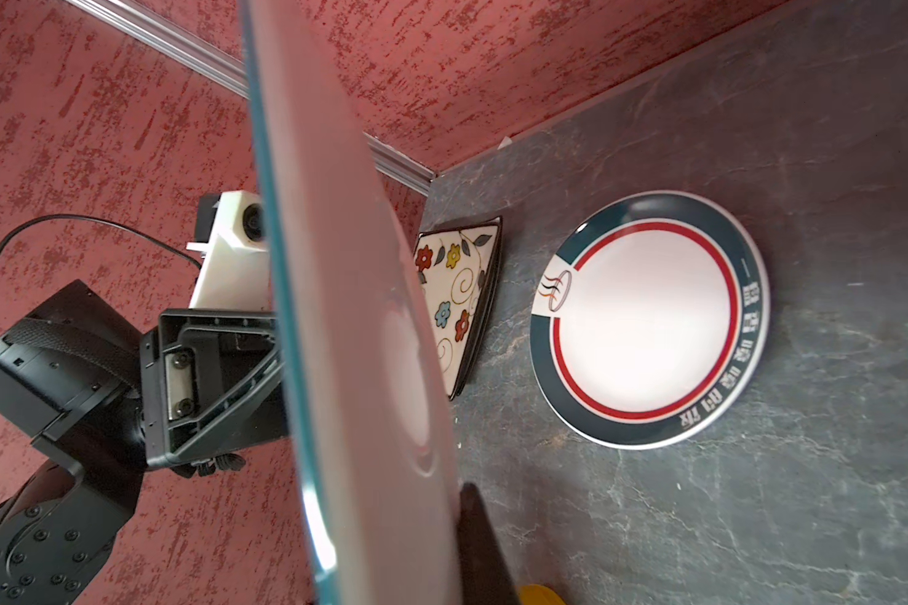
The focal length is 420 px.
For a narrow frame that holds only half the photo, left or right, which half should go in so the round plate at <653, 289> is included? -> Right
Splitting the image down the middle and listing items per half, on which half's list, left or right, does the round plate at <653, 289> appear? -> Right
